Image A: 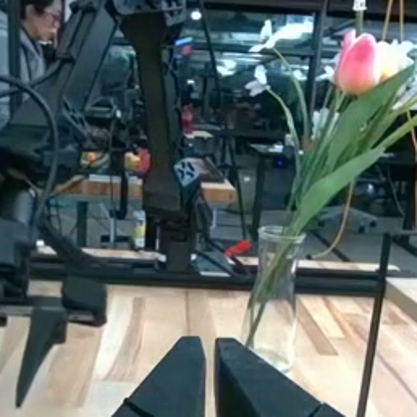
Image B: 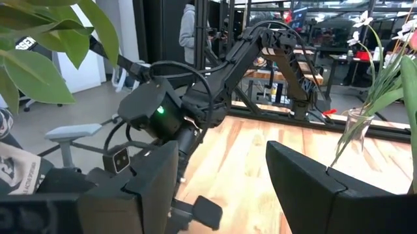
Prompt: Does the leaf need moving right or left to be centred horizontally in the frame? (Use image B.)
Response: right

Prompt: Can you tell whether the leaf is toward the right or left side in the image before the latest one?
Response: right

